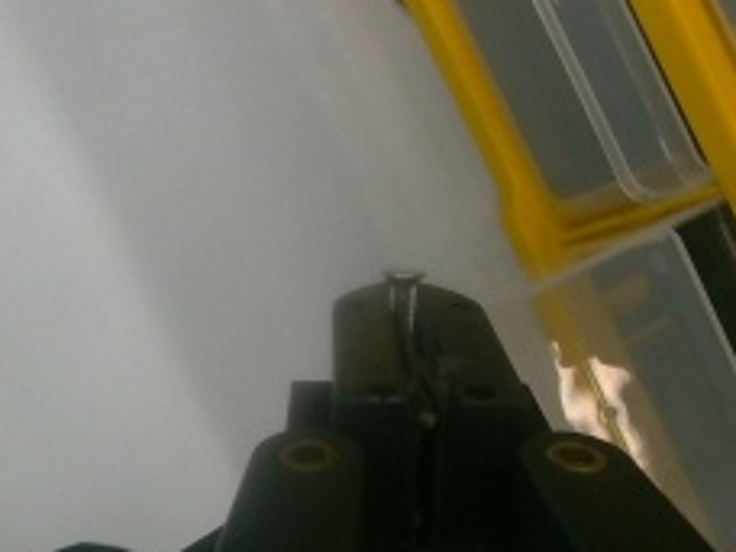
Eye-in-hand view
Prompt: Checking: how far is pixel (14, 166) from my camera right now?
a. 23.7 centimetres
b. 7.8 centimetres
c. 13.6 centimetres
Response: a.

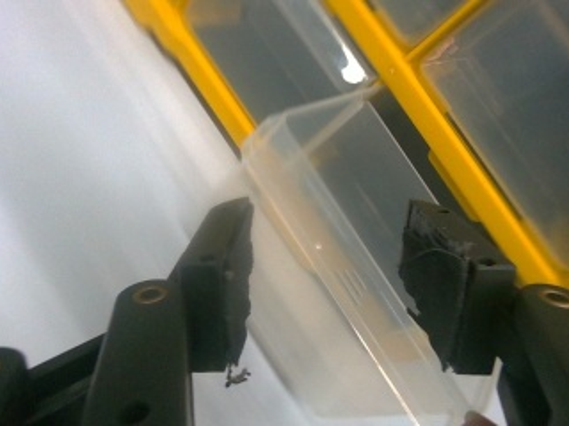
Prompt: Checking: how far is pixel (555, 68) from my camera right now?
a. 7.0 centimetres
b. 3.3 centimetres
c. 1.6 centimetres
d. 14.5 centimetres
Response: d.

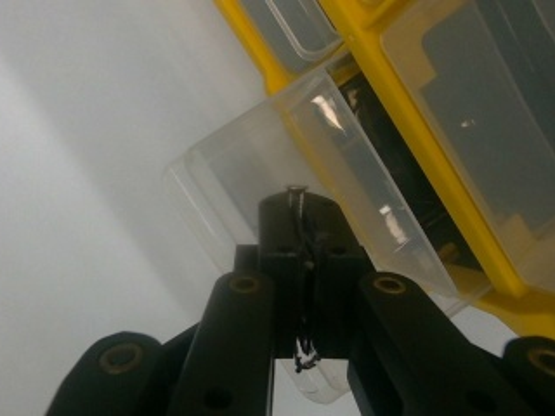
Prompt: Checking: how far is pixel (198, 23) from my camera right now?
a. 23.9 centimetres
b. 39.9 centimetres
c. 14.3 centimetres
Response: a.

